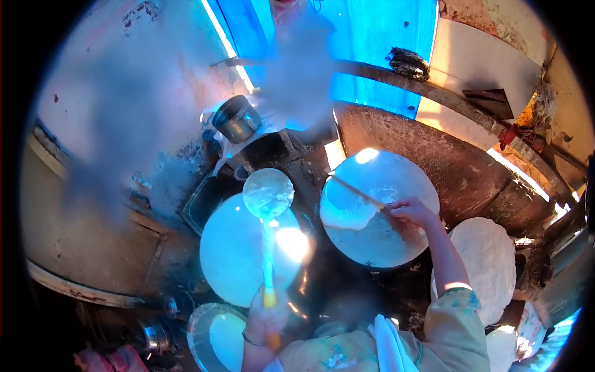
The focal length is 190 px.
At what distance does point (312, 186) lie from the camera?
0.885 metres

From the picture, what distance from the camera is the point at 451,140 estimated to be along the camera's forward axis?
1.720 ft

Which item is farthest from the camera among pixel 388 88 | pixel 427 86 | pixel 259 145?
pixel 259 145

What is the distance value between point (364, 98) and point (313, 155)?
32.4cm

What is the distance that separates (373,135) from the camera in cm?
80.0

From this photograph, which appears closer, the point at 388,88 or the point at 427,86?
the point at 427,86

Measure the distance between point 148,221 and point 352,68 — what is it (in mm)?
1189

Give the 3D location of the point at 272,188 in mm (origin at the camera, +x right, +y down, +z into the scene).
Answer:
(-78, -21, 385)

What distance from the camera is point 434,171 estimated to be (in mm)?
719

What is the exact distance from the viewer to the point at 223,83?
2.680ft

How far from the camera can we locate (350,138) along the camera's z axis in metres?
0.928

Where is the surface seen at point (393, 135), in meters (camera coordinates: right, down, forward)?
(0.348, -0.261, 0.718)

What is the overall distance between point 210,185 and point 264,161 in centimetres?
47.3

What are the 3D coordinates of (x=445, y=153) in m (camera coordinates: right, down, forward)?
(0.524, -0.172, 0.594)

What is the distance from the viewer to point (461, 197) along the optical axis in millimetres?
709

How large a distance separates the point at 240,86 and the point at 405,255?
44.47 inches

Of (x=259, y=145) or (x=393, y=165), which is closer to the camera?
(x=393, y=165)

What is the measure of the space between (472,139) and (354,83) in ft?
1.603

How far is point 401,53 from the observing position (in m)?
0.359

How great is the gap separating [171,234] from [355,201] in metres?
1.104

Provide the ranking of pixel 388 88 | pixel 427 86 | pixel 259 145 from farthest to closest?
1. pixel 259 145
2. pixel 388 88
3. pixel 427 86

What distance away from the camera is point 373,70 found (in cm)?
46.3
